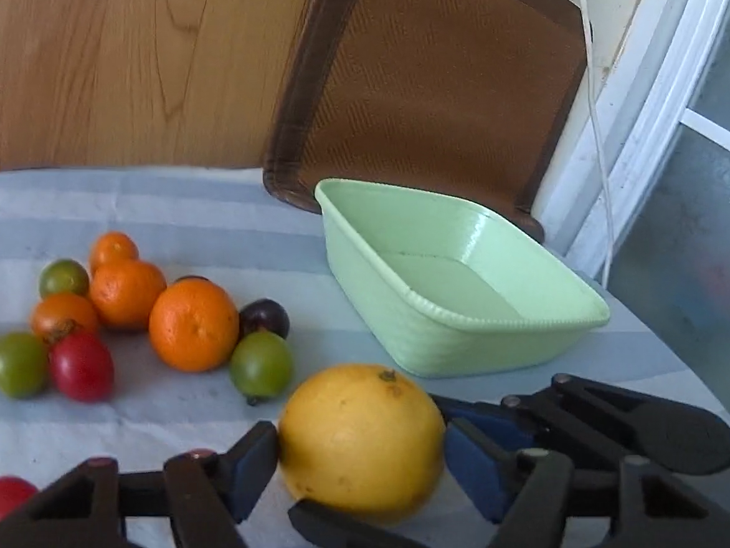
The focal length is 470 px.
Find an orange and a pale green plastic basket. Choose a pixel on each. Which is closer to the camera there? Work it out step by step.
Orange: at (195, 320), depth ≈ 18.5 cm
Pale green plastic basket: at (451, 286), depth ≈ 35.4 cm
Depths: 18.5 < 35.4
Closer to the camera: orange
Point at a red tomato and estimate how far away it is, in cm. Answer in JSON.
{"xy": [81, 360], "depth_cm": 15.5}
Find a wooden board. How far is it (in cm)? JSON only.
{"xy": [29, 30], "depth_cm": 25.4}
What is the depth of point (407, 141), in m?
0.48
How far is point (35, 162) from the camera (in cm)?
33.0
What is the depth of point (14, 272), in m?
0.21
